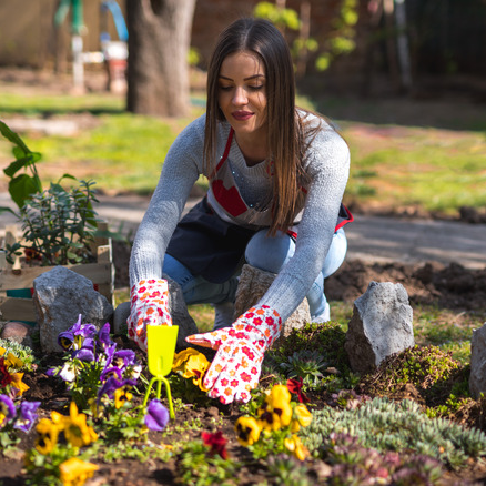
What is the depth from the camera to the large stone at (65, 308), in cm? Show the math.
Edges: (60, 266), (60, 352)
Actual size parallel to the image plane: about 31.4 cm
Size in pixels = 352 - 266 = 86 px
Focal length: about 760 px
Distance = focal length * actual size / size in pixels = 760 * 31.4 / 86 = 277.5 cm
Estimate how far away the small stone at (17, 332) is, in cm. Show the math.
Edges: (0, 332), (30, 340)
Actual size parallel to the image plane: about 11.5 cm
Size in pixels = sqrt((30 - 0)^2 + (340 - 332)^2) = 31 px
Distance = focal length * actual size / size in pixels = 760 * 11.5 / 31 = 281.9 cm
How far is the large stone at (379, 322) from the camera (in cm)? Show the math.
Edges: (373, 281), (373, 371)
Actual size parallel to the image plane: about 30.4 cm
Size in pixels = 371 - 281 = 90 px
Distance = focal length * actual size / size in pixels = 760 * 30.4 / 90 = 256.7 cm
